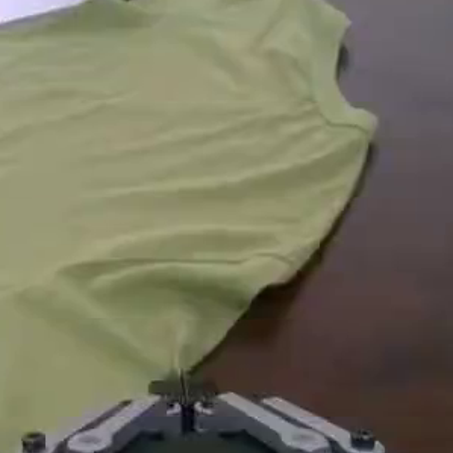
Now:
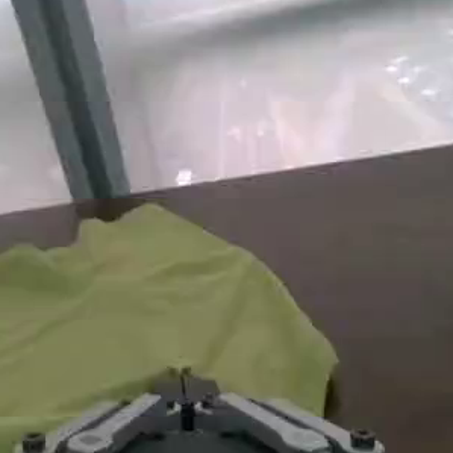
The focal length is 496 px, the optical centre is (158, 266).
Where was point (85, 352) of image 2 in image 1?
[149, 108]
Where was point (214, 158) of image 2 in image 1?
out of view
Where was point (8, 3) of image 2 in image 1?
out of view
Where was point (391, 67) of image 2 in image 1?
out of view
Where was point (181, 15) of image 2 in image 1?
out of view
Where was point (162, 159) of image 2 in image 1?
out of view
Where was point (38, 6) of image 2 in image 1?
out of view
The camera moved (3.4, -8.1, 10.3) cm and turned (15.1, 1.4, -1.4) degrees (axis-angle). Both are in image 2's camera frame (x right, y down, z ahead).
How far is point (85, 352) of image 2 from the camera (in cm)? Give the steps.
Same point in image 1: (149, 108)
Lens distortion: small
Corrected for the turn = (149, 108) rotated by (-15.1, -1.4, 1.4) degrees = (140, 243)
Shift in y = 243 - 352 = -109 px
Pixels from centre = 243 - 266 = -23 px
Depth = (focal length × move down - pixels from centre × move ahead) / shift = (496 × (-8.1) - (-23) × 10.3) / (-109) = (-4017.6 - (-236.9)) / (-109) = -3780.7 / (-109) = 34.7 cm
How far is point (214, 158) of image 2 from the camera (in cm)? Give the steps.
Same point in image 1: out of view, so can't triangulate
Depth ≈ 75.8 cm
